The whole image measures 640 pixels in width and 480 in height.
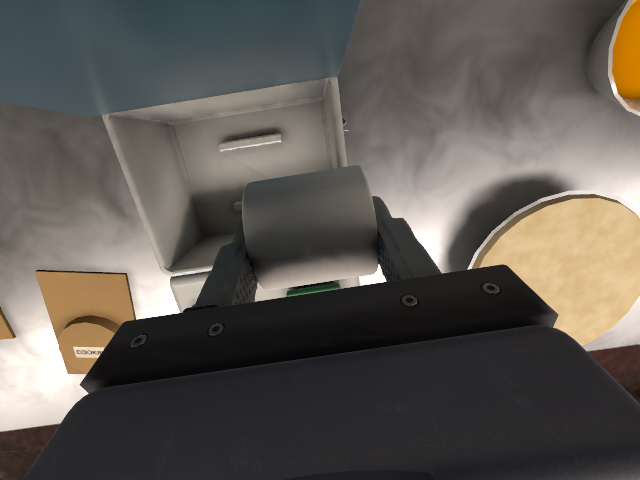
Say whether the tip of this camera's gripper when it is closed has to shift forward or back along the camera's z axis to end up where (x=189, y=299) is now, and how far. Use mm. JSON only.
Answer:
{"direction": "forward", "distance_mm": 69}

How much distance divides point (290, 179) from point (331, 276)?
52 mm

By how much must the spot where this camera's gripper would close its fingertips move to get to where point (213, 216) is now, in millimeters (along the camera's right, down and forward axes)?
(-108, -14, 127)

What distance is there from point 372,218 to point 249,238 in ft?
0.182

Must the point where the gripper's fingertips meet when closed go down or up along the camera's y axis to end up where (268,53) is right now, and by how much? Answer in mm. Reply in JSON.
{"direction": "up", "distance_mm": 68}

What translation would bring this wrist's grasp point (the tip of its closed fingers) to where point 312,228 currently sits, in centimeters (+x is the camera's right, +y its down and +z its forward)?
(0.1, 0.6, -4.1)

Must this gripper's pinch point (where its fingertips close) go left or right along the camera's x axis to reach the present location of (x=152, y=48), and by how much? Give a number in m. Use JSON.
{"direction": "left", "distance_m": 0.054}

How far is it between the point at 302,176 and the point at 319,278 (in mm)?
52

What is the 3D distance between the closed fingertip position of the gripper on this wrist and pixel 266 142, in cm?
13.0

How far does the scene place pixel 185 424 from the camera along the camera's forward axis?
0.052 meters

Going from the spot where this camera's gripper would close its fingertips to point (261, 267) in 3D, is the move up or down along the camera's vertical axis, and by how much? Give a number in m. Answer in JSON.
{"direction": "down", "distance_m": 0.024}

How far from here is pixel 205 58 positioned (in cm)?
11.2

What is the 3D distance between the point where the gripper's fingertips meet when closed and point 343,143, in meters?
0.068

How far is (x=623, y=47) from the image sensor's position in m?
0.239

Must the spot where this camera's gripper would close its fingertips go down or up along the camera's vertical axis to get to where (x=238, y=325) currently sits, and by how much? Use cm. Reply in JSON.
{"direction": "down", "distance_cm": 3.3}

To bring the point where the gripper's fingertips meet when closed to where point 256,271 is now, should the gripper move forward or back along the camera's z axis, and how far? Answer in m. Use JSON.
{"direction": "back", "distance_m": 0.035}

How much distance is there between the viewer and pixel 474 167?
0.291 m

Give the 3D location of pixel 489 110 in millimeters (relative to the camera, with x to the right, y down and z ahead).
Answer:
(167, -128, 272)

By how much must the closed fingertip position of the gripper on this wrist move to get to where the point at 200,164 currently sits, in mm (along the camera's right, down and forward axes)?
(-113, -63, 109)

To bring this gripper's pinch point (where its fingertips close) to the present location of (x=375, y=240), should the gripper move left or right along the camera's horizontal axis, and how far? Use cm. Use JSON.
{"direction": "right", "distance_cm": 3.0}
